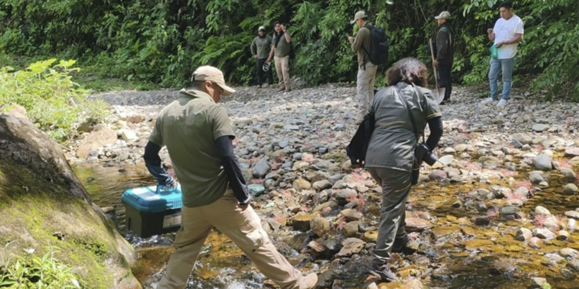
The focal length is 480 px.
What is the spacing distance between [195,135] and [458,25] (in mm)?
10744

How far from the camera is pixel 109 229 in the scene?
448 centimetres

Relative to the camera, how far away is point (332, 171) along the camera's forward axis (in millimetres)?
6691

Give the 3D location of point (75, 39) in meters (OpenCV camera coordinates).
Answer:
(-10.64, -5.22, 23.83)

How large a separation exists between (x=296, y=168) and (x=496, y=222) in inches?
119

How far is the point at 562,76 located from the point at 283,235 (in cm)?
729

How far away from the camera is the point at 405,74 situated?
12.5ft

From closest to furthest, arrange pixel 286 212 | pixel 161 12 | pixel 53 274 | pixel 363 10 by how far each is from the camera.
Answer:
pixel 53 274
pixel 286 212
pixel 363 10
pixel 161 12

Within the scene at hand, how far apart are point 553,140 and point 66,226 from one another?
20.6 feet

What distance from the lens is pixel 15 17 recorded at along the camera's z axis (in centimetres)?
2603

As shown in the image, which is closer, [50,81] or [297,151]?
[297,151]

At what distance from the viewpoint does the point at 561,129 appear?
7.21m

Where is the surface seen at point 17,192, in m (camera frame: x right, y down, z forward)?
(-2.10, 0.37, 3.71)

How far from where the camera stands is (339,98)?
463 inches

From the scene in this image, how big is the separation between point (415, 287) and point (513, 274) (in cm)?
82

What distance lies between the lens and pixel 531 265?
3.77 m

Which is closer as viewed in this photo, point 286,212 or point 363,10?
point 286,212

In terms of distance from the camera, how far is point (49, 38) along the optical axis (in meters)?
24.7

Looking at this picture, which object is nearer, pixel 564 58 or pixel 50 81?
pixel 564 58

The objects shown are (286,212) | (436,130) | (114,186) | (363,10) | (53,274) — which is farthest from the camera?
(363,10)

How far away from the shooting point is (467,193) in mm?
5414

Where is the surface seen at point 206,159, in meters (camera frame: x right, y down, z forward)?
(-0.57, 0.10, 3.28)

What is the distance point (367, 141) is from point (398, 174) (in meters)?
0.42
